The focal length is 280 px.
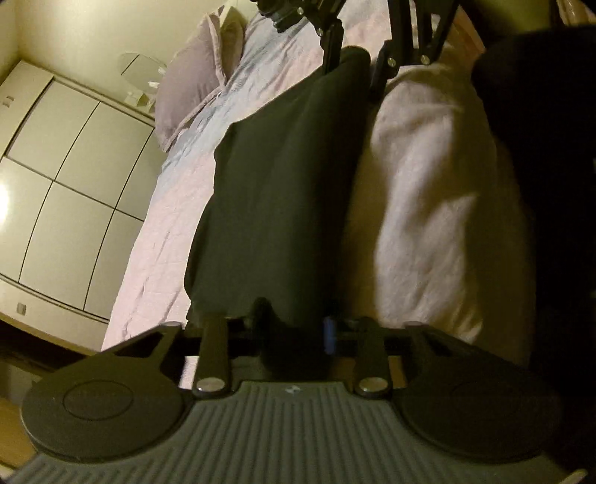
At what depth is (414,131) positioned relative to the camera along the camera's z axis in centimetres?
17.3

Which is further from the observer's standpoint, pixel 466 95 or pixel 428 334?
pixel 466 95

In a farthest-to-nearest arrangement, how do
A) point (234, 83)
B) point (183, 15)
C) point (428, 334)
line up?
1. point (183, 15)
2. point (234, 83)
3. point (428, 334)

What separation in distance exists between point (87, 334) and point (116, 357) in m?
2.272

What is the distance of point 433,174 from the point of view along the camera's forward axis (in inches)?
5.99

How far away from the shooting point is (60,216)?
5.319ft

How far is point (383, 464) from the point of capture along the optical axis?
0.036 meters

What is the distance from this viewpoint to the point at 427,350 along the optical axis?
72mm

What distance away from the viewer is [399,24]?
0.151 meters

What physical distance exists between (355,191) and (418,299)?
9.3 centimetres

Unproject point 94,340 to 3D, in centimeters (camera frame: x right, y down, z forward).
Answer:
(-150.4, 77.2, 164.9)

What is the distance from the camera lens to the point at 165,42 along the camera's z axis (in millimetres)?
1293

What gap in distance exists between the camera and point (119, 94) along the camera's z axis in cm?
178.4

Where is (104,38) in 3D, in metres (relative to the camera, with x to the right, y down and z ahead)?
(-1.302, -1.414, 1.224)

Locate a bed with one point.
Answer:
[157, 239]

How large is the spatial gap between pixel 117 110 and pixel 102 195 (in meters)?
0.790

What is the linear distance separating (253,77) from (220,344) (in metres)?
0.740

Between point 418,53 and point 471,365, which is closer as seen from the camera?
point 471,365
